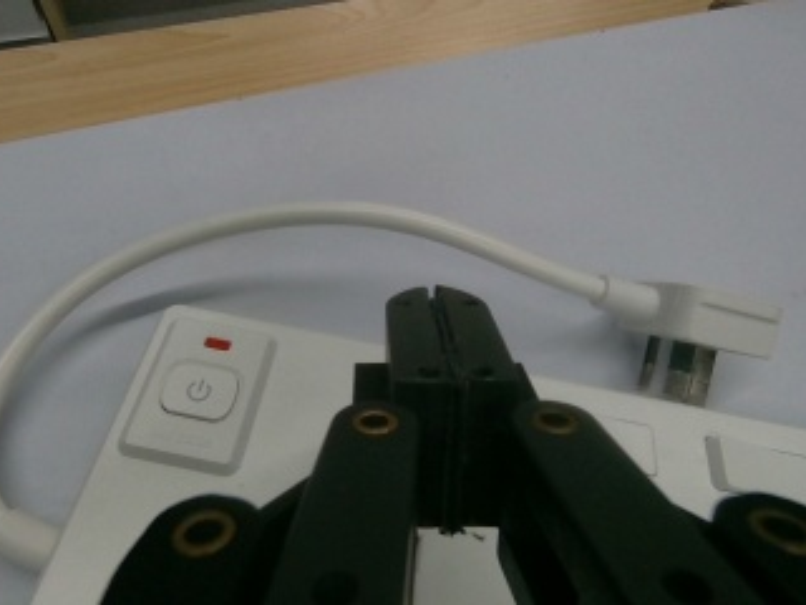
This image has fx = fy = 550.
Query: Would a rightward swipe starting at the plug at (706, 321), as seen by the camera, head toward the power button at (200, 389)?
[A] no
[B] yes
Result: A
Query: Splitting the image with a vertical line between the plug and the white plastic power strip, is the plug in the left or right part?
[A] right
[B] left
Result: A
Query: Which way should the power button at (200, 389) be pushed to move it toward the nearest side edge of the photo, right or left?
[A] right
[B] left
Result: B
